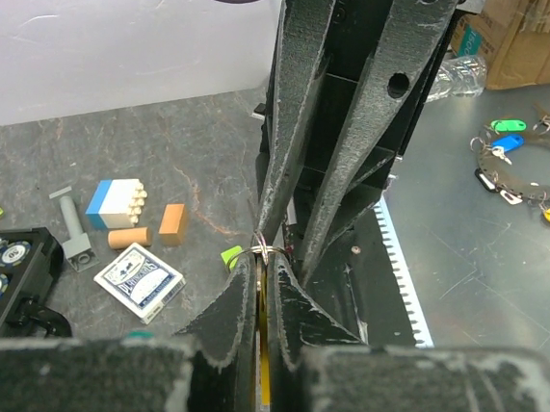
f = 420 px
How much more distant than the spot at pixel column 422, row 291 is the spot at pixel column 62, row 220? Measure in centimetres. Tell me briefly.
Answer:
13.0cm more distance.
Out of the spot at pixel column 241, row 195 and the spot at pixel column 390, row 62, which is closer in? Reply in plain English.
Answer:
The spot at pixel column 390, row 62, by the look of it.
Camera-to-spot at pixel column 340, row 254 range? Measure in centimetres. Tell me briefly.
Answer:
Looks like 49.5cm.
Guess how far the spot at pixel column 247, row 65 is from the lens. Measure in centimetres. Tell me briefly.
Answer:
Close to 77.8cm.
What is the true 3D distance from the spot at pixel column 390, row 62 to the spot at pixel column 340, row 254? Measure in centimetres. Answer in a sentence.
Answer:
I'd say 36.3cm.
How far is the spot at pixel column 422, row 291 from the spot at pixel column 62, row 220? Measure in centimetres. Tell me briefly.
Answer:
About 48.5cm apart.
